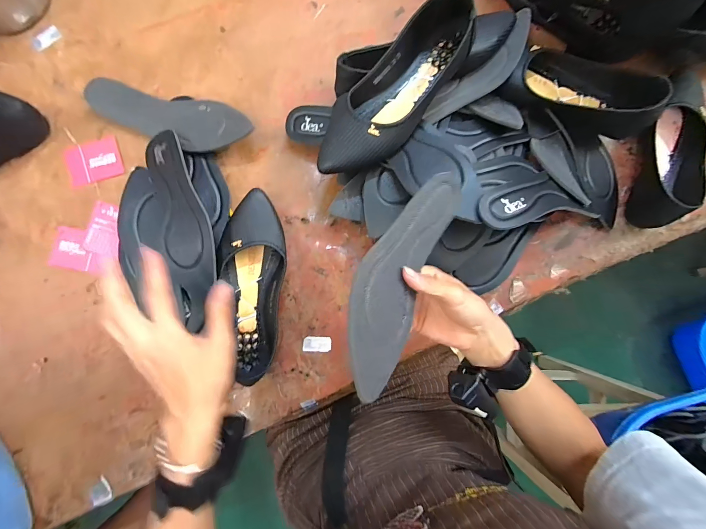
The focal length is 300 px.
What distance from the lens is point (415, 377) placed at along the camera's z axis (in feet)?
1.619

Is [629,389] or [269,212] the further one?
[629,389]

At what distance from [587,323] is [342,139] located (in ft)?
4.020

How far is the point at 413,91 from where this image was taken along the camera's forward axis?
1.265ft

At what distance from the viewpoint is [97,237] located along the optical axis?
0.428 metres

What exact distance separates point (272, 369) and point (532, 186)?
41.4 centimetres

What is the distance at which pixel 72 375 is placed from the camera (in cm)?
41.8

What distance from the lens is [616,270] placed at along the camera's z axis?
1013mm

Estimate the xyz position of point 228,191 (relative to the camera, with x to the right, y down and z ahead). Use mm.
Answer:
(-178, -105, 435)

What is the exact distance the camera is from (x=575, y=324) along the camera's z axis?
3.792 ft

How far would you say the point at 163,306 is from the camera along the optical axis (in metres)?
0.271

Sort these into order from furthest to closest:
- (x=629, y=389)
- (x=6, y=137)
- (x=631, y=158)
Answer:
(x=629, y=389) > (x=631, y=158) > (x=6, y=137)

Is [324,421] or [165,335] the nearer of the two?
[165,335]

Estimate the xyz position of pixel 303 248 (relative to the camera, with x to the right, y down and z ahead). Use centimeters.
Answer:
(-7.3, -2.4, 44.3)

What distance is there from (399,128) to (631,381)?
1.296 meters

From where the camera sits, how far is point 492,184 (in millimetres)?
366

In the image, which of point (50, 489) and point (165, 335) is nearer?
point (165, 335)

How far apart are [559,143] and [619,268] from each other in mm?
828

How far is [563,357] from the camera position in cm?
120.2

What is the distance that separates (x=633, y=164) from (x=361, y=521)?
2.003ft

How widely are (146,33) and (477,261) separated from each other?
1.913 ft

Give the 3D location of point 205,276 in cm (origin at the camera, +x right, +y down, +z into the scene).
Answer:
(-18.5, 1.6, 38.1)

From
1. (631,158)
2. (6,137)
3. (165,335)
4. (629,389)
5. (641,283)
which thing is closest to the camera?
(165,335)
